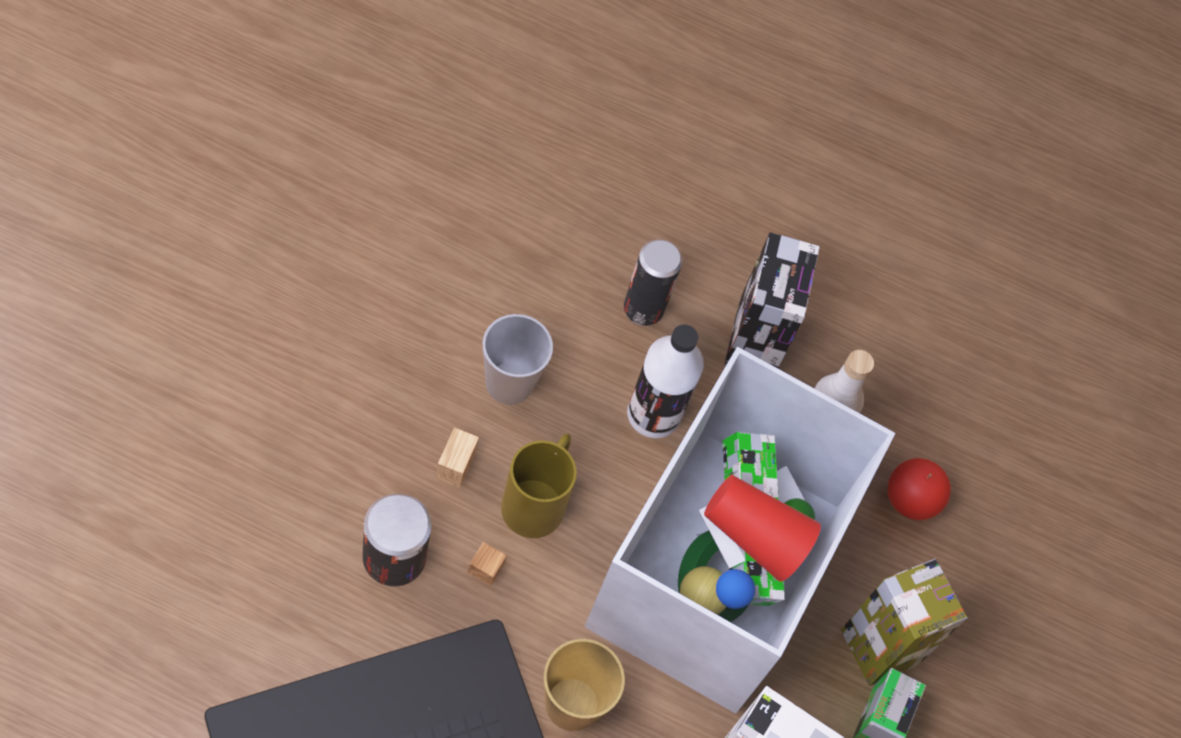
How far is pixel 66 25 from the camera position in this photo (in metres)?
2.283

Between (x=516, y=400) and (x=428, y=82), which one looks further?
(x=428, y=82)

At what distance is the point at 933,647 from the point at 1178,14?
113.2 centimetres

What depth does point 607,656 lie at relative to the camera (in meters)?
1.904

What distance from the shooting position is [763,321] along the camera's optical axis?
2.074 metres

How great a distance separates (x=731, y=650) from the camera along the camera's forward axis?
72.82 inches

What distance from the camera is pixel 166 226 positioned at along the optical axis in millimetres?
2171

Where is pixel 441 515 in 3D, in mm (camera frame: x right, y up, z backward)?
(-176, -173, -2050)

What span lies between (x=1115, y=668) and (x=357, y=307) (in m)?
1.021

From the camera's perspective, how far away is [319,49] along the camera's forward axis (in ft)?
7.617

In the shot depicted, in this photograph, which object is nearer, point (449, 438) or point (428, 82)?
point (449, 438)

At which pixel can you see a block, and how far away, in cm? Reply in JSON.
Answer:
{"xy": [457, 458], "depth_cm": 203.6}

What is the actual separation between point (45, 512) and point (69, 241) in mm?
359

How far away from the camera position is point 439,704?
1.937 meters

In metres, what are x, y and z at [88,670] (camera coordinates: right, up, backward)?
(-0.553, -0.332, -1.912)

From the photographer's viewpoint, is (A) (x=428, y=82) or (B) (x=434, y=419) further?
(A) (x=428, y=82)

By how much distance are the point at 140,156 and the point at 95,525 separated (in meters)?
0.503

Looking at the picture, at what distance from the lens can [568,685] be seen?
197.5 cm
